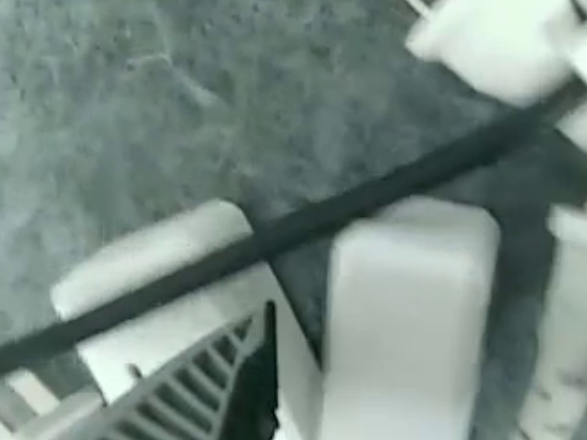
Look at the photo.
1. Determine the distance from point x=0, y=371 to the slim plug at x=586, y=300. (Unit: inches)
About 3.8 inches.
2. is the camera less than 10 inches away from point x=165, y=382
Yes.
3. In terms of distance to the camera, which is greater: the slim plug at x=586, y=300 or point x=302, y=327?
Point x=302, y=327.
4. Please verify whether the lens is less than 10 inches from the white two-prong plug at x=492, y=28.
Yes.
